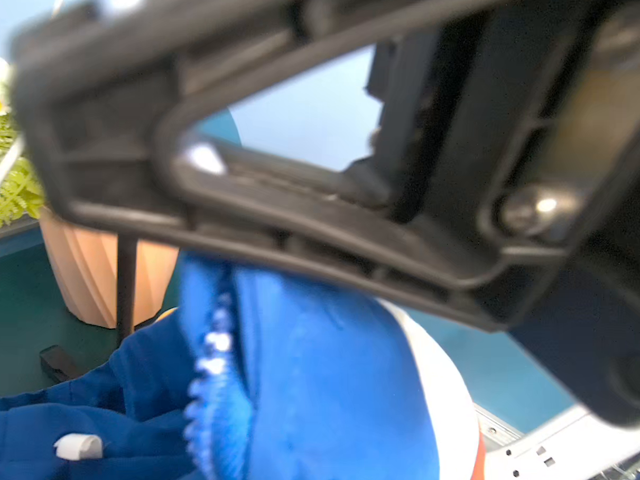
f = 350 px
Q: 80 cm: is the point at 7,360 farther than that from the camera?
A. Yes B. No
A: B
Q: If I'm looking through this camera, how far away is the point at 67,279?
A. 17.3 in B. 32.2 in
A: A
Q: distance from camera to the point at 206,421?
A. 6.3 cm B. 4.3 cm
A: A
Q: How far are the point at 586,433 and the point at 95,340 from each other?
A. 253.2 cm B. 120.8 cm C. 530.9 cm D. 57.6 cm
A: D
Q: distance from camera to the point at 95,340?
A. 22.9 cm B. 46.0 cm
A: B
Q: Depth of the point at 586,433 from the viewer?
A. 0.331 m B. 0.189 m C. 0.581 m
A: A
